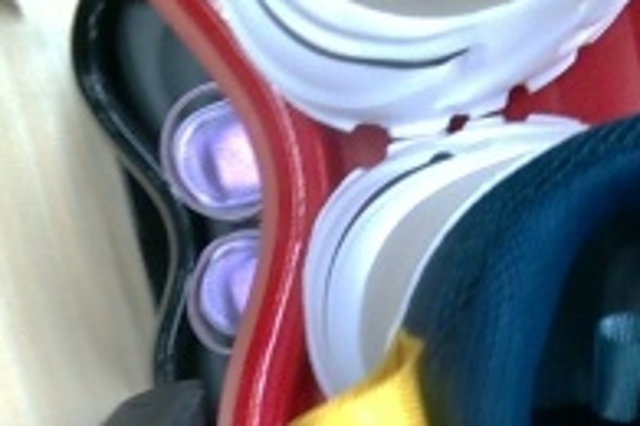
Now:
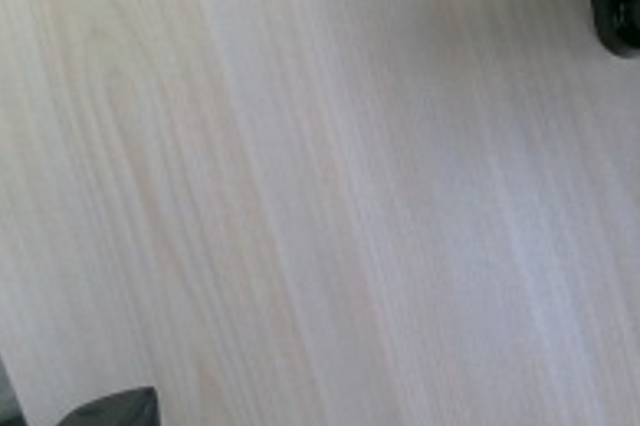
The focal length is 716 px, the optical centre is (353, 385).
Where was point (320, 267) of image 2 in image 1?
out of view
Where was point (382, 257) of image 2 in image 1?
out of view
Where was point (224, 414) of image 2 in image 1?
out of view
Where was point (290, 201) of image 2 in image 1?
out of view
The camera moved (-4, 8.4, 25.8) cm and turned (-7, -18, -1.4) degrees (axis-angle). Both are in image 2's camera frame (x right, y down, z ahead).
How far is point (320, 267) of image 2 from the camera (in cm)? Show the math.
Match in image 1: out of view, so can't triangulate
Depth by eye ≈ 25.6 cm
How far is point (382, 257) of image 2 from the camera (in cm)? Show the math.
Match in image 1: out of view, so can't triangulate
Depth by eye ≈ 25.6 cm
